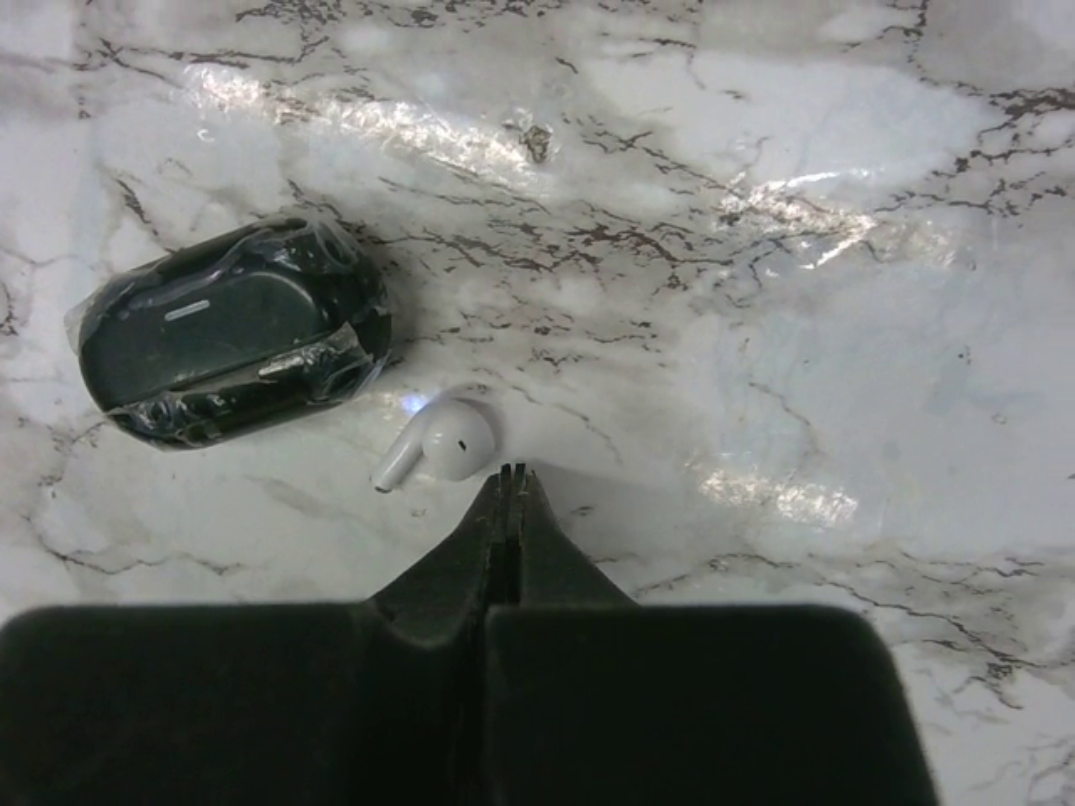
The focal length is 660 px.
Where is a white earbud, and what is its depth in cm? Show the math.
Position in the image: (449, 432)
Edge pixels: (425, 407), (435, 473)
Span in the image = √((435 - 425)² + (473 - 407)²) = 67 px
Physical span ≈ 1.5 cm
Depth = focal length × physical span / span in the image = 660 × 1.5 / 67 = 14.8 cm
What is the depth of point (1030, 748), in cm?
15.7
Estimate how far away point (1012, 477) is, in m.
0.141
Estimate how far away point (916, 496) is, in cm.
14.5
